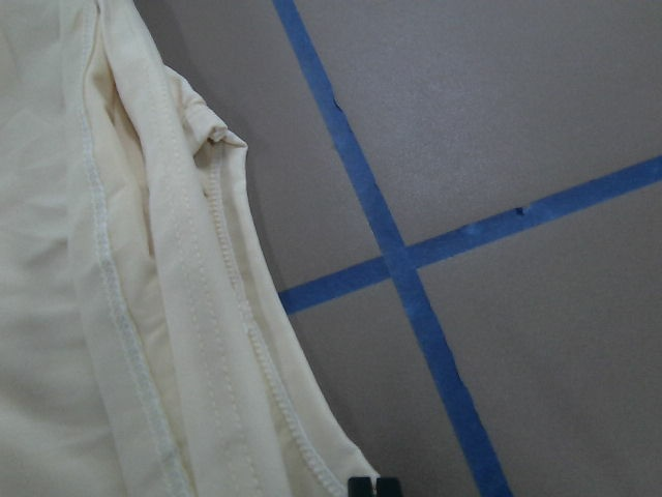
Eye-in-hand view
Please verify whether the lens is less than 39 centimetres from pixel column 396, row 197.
yep
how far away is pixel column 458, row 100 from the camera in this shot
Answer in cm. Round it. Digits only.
21
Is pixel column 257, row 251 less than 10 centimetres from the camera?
nope
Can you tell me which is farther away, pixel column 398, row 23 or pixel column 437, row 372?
pixel column 398, row 23
